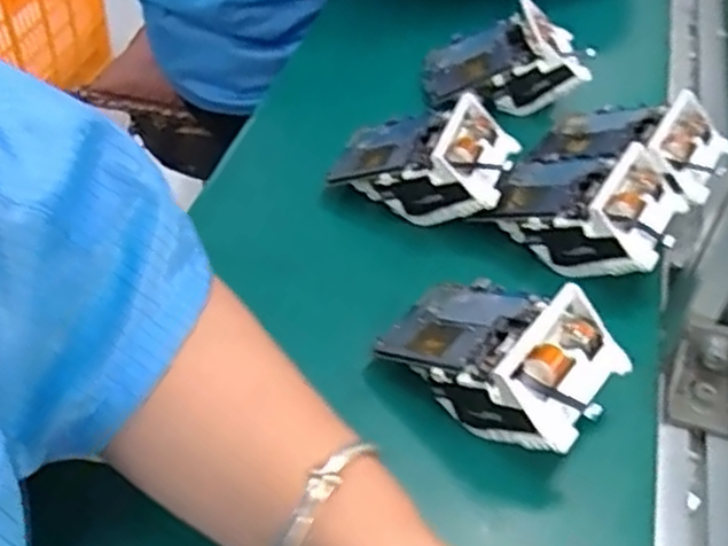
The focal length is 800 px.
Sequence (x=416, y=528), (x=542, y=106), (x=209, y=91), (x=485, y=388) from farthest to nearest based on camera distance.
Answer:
(x=209, y=91), (x=542, y=106), (x=485, y=388), (x=416, y=528)

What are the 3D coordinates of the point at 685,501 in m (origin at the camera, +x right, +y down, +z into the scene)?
(0.160, 0.114, 0.412)

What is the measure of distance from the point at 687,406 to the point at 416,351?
14.6 centimetres

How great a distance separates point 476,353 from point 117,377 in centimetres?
17.7

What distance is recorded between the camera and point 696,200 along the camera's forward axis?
504mm

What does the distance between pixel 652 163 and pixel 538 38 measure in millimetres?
153

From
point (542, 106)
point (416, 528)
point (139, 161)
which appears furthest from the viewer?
point (542, 106)

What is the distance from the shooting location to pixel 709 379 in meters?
0.435

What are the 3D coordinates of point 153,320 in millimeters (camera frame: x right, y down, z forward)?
(-82, 19, 309)

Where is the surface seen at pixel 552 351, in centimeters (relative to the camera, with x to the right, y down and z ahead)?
(9.2, 3.8, 39.9)

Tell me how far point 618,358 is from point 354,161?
22.9 centimetres

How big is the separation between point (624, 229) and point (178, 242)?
0.275 metres

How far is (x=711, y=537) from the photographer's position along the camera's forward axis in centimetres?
39.9

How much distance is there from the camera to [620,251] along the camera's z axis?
46.7cm

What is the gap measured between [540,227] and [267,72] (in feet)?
1.563

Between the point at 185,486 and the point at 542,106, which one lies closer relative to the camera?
the point at 185,486

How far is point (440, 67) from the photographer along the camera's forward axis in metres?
0.635

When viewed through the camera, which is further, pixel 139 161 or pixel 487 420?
pixel 487 420

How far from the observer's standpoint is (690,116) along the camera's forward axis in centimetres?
53.6

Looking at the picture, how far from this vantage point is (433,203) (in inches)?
20.05

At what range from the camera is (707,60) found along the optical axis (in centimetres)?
72.3

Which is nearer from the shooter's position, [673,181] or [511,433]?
[511,433]

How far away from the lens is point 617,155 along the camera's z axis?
51.3 cm
